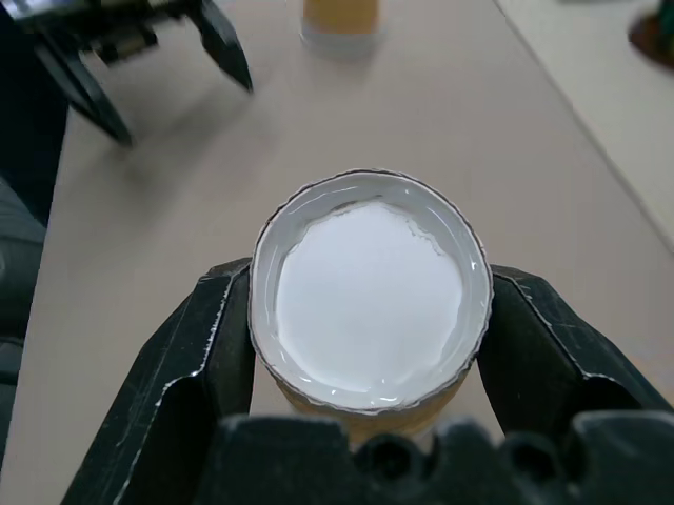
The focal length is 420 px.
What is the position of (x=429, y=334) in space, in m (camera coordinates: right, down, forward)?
(0.019, 0.016, 0.083)

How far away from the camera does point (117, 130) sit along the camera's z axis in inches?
8.28

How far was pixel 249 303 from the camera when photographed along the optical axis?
0.086m

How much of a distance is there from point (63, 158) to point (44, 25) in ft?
0.308

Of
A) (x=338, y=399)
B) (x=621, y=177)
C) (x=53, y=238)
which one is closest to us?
(x=338, y=399)

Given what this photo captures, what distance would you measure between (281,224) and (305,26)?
0.324 m

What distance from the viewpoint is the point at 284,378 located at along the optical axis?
0.078 m

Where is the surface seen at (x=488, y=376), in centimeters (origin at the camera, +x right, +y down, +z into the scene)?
(3.3, 2.7, 8.8)

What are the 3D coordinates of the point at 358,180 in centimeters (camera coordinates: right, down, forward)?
(0.6, -1.6, 9.6)

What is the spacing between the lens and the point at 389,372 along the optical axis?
0.263 ft

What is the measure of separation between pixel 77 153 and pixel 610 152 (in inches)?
15.96

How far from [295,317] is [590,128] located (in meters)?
0.370

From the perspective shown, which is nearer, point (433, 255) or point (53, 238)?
point (433, 255)

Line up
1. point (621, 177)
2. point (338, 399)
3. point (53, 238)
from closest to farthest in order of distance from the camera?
point (338, 399)
point (53, 238)
point (621, 177)

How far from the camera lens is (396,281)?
0.291 ft

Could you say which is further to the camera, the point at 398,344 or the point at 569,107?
the point at 569,107

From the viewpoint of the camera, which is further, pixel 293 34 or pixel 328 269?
pixel 293 34

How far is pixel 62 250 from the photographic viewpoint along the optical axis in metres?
0.240

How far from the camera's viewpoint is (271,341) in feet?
0.272

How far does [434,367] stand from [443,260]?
2.3 cm

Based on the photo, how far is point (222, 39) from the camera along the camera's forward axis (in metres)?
0.241

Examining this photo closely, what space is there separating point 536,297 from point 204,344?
0.191 ft

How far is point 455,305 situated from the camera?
84 mm
